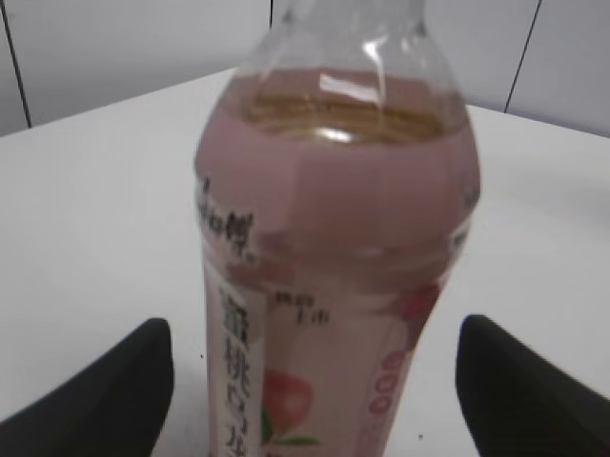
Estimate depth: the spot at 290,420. 0.107 meters.
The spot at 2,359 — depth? 0.227 meters.
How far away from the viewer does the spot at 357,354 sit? 0.095 meters.
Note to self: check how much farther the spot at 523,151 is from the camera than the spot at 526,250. 0.153 meters.
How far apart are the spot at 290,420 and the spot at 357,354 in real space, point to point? 0.026 meters.
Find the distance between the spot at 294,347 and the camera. 0.094 meters.
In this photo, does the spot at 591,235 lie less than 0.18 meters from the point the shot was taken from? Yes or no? No.
